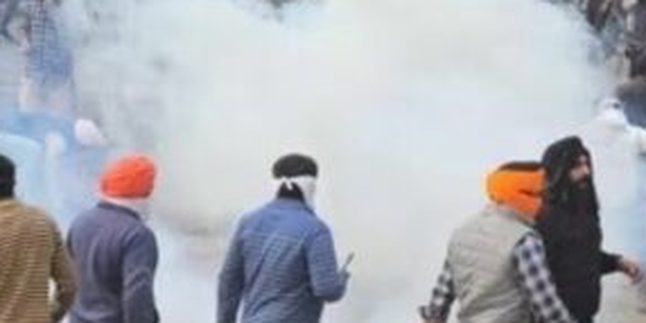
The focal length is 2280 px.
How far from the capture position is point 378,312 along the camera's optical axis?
13480 millimetres

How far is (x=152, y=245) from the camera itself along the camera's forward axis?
9151 mm

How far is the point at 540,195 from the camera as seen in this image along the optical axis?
9406mm

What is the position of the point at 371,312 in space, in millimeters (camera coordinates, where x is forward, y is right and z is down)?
(13480, 287, 893)

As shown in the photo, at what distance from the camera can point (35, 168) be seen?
15.6 meters

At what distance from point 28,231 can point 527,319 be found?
6.80 ft

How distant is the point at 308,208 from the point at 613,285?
714cm

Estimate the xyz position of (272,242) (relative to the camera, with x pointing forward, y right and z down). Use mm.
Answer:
(9517, -212, 339)

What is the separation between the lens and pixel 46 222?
346 inches

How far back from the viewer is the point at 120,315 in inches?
361

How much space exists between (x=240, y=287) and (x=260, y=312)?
0.58 ft

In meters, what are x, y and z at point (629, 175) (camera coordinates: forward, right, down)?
(15.08, 2.02, 0.09)

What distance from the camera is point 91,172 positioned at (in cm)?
1600

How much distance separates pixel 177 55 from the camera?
1623cm

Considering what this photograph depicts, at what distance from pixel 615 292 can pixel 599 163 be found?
1.57 meters

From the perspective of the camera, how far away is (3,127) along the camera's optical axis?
16204 millimetres
